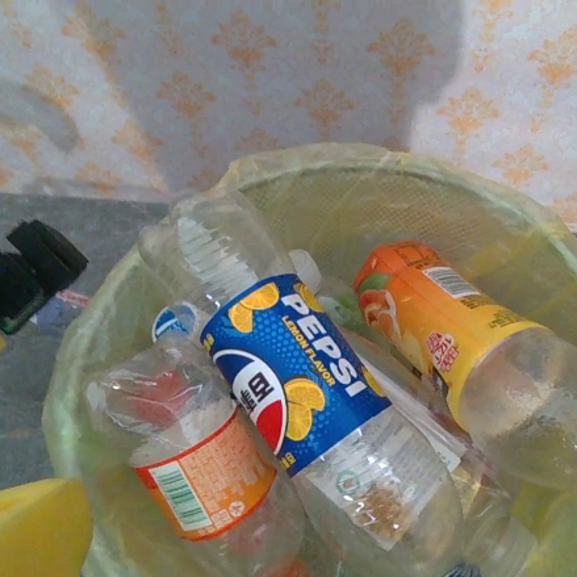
Best lateral move for the gripper to line up with the orange-and-white label near x=209, y=486: left.
Looking at the blue label near x=293, y=373, you'd find the gripper off to the right in this shot.
Along the image's vertical axis, the orange-and-white label near x=209, y=486 is displaced from the bin near x=337, y=200 in this direction: down.
In image terms, the vertical direction the bin near x=337, y=200 must move to reach the blue label near x=293, y=373 is down.
Left/right direction to push the orange-and-white label near x=209, y=486 to the bin near x=337, y=200: right.
